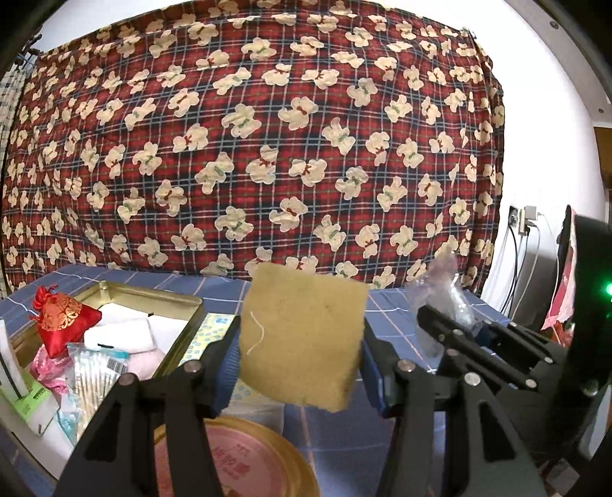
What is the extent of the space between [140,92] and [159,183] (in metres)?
0.247

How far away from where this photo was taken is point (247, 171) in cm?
41.8

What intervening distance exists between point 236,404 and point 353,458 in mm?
107

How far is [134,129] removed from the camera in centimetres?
34.4

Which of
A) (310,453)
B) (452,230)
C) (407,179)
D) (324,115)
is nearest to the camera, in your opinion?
(310,453)

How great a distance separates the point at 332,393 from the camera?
0.084m

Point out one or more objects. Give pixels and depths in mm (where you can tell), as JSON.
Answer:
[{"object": "open gold tin", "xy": [152, 298], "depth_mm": 288}, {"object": "desk", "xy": [386, 306], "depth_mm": 450}, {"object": "red embroidered pouch", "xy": [63, 317]}, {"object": "sponge", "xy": [301, 337], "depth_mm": 95}, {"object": "round gold lid", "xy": [237, 459]}]

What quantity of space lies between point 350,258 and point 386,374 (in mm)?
461

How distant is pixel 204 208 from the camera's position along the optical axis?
431mm

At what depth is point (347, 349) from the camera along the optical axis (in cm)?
9.2

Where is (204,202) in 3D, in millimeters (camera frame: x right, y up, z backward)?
(-187, 118, -426)

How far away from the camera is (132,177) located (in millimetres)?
376

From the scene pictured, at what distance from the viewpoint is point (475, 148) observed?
0.470 m

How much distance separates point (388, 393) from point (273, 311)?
5.9cm

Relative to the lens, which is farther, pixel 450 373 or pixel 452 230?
pixel 452 230

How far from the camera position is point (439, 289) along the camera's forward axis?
0.155m

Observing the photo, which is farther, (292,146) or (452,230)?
(452,230)

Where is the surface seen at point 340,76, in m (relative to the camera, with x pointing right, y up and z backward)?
(0.085, 0.383, -0.367)
